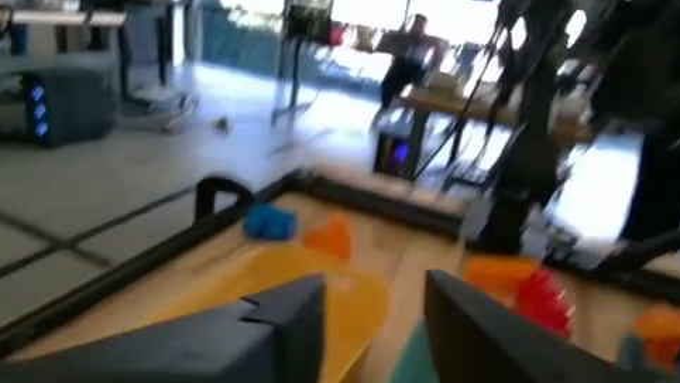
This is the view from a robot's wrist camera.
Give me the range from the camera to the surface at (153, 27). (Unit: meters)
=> 4.24
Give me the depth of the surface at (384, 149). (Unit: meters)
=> 2.79
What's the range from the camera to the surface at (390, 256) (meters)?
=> 0.64
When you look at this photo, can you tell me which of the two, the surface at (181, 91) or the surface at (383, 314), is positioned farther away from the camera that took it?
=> surface at (181, 91)
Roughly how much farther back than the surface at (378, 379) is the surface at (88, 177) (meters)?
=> 2.23
